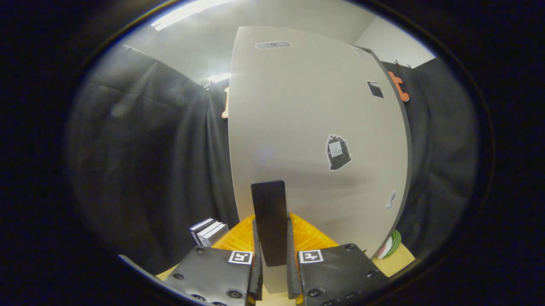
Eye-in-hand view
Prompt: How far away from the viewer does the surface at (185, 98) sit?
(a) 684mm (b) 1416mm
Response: (a)

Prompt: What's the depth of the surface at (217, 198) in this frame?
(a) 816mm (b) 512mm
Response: (a)

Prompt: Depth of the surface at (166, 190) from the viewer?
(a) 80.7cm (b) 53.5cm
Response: (b)

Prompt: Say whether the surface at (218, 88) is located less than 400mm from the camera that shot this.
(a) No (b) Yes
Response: (a)

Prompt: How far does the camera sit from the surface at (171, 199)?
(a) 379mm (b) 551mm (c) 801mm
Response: (b)

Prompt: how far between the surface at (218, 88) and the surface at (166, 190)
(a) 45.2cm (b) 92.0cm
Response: (b)

